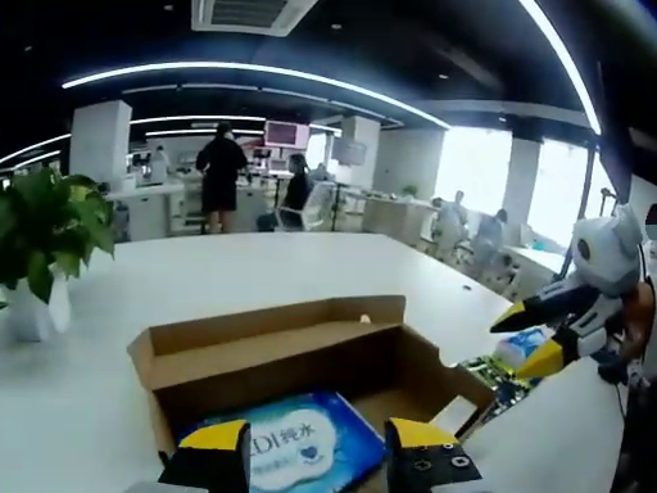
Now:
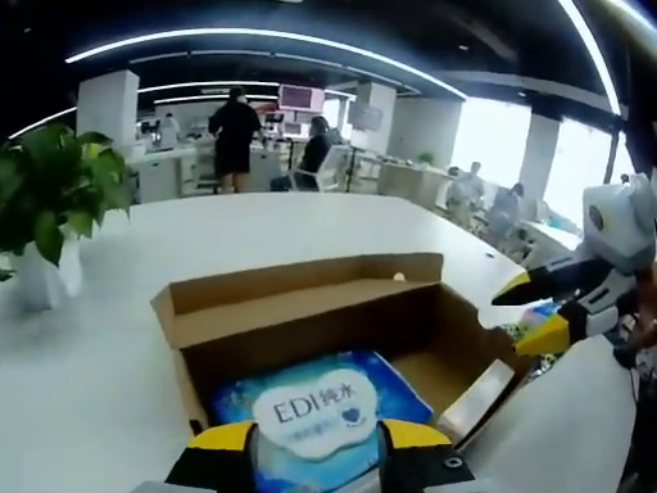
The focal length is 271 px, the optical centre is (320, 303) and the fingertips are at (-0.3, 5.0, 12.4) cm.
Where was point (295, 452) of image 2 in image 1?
[256, 484]
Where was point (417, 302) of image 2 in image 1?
[380, 344]
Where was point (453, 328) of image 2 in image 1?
[415, 367]
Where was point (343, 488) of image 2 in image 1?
out of view
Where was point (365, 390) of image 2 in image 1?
[324, 429]
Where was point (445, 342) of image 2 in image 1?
[407, 380]
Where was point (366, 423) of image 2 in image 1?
[323, 459]
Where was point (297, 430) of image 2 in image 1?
[258, 464]
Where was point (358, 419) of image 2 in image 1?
[316, 456]
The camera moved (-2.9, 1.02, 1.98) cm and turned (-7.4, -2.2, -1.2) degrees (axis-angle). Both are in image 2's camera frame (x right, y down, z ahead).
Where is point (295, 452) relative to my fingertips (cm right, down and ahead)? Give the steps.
Same point in image 1: (256, 484)
Lens distortion: too large to triangulate
Depth ≈ 17.7 cm
Right of the camera ≈ -1.8 cm
Down from the camera ≈ 11.0 cm
Offset = (right, down, depth) - fingertips = (-1.8, 11.0, 17.7) - (-0.3, 5.0, 12.4) = (-1.5, 6.0, 5.3) cm
Between the fingers? no
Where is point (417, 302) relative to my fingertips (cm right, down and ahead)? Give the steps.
Same point in image 1: (380, 344)
Lens distortion: too large to triangulate
Depth ≈ 29.3 cm
Right of the camera ≈ 11.0 cm
Down from the camera ≈ -0.1 cm
Offset = (right, down, depth) - fingertips = (11.0, -0.1, 29.3) - (-0.3, 5.0, 12.4) = (11.3, -5.1, 16.9) cm
Between the fingers? no
